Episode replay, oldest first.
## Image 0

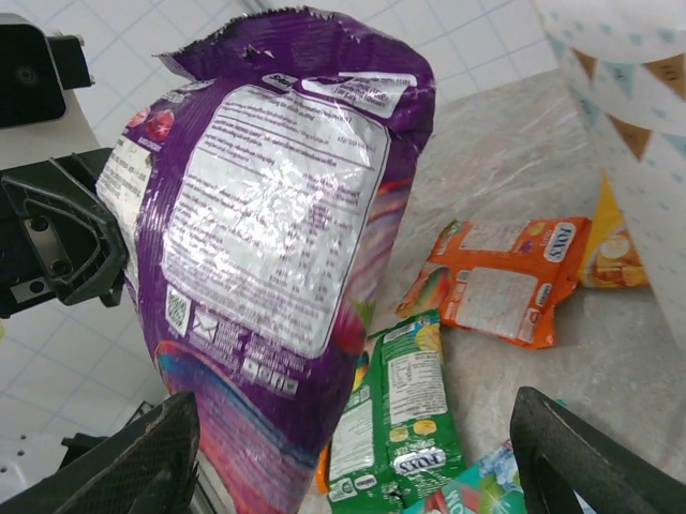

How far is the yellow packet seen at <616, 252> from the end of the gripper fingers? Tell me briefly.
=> The gap is 31.0 centimeters.
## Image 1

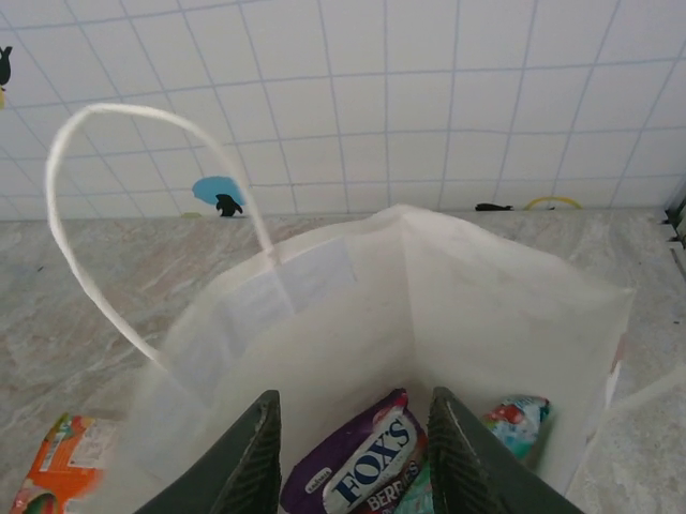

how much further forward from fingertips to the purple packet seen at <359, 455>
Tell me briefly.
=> Roughly 15.1 centimeters ahead of the tips.
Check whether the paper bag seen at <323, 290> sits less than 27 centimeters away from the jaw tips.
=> Yes.
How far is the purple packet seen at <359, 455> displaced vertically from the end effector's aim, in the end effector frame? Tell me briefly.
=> About 20.4 centimeters down.
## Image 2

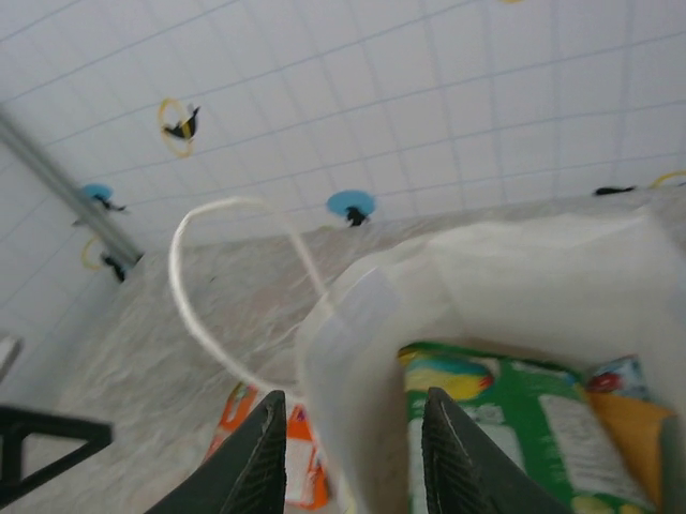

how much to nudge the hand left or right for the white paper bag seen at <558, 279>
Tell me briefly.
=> Looks like 12.2 centimeters right.
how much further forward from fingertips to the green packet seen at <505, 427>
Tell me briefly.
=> The green packet seen at <505, 427>: 9.9 centimeters.
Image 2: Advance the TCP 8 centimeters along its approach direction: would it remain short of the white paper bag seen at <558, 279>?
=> Yes.
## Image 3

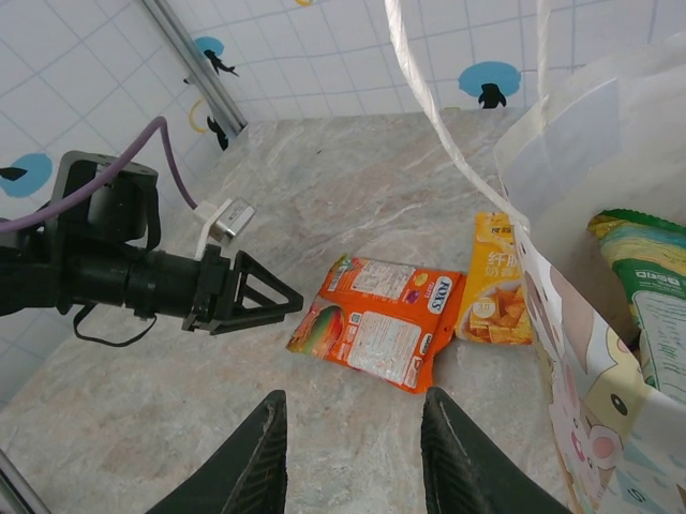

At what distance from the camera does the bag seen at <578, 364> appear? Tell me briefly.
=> It's 11.5 centimeters away.
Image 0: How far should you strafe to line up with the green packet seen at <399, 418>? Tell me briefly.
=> 3.9 centimeters right, roughly.
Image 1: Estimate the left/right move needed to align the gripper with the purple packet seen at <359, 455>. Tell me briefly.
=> About 0.6 centimeters right.
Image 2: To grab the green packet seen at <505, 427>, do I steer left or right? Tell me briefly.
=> The green packet seen at <505, 427>? right.
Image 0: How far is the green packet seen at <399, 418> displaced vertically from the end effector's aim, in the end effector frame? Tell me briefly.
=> Jog 19.7 centimeters down.
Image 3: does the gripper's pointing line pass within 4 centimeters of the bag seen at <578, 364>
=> No.
